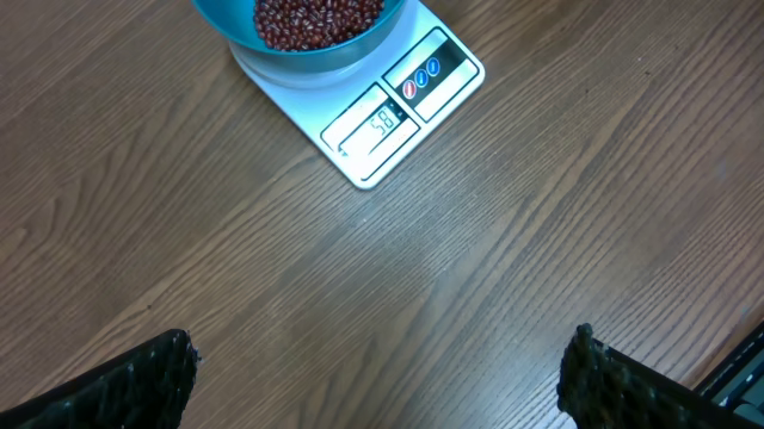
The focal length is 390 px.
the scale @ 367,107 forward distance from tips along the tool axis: 0.26 meters
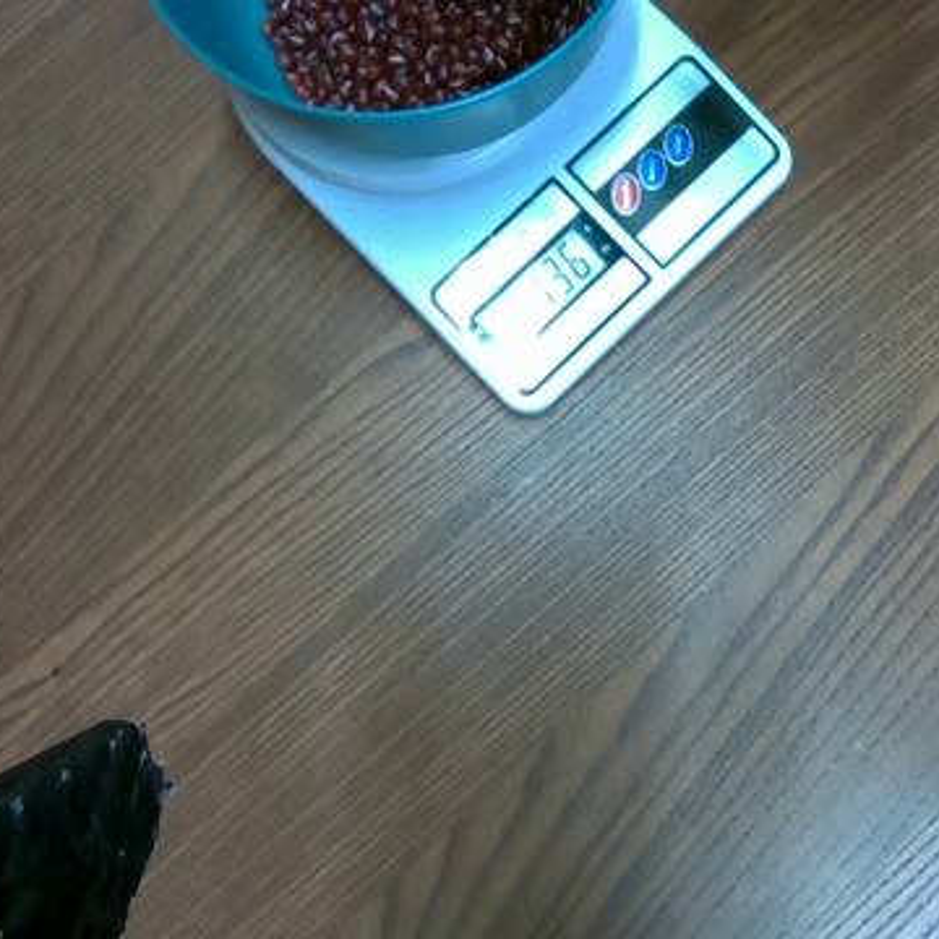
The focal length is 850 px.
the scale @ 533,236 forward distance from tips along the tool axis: 0.26 meters
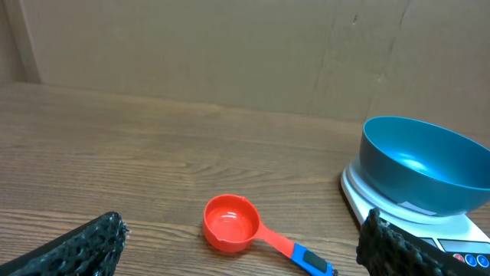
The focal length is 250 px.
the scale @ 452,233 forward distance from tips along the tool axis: 0.15 meters
